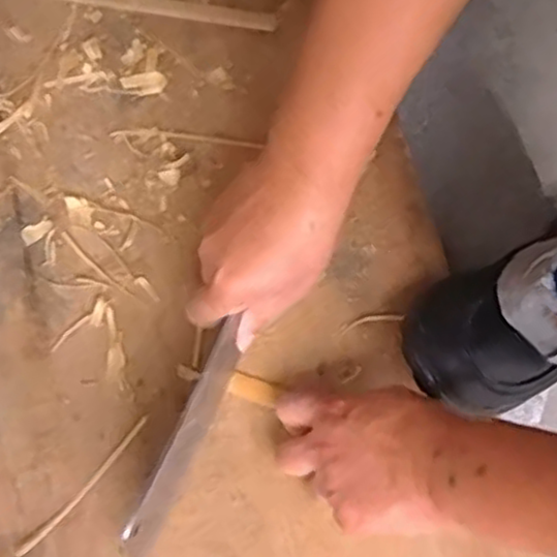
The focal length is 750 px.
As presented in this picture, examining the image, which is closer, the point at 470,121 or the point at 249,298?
the point at 249,298

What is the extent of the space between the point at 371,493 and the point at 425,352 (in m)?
0.093

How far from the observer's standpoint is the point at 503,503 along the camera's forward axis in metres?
0.346

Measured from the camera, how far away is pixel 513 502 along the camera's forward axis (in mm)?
341

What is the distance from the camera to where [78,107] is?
1.863 feet

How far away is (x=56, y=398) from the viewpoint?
0.514 m

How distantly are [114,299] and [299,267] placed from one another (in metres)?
0.162

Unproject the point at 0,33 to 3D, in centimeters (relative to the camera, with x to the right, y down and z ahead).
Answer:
(-20.9, -18.4, 58.5)

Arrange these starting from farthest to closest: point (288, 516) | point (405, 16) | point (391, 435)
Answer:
point (288, 516)
point (391, 435)
point (405, 16)

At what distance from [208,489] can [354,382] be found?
12.1cm

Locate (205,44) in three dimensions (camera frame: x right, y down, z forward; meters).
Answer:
(-0.055, -0.175, 0.577)

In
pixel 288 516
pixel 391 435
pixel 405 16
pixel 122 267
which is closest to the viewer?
pixel 405 16

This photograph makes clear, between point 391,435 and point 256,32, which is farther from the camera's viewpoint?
point 256,32

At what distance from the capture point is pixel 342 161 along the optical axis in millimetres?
407

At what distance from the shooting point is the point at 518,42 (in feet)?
2.322

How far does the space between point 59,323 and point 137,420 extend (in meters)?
0.088

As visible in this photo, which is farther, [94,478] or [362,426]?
[94,478]

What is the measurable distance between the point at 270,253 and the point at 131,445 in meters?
0.175

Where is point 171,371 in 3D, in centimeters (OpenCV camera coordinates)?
(-7.4, 6.4, 51.8)

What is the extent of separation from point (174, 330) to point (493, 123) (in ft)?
0.955

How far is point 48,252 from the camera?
1.771 ft

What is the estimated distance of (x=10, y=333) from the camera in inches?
20.74

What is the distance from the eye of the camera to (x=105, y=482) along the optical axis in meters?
0.497
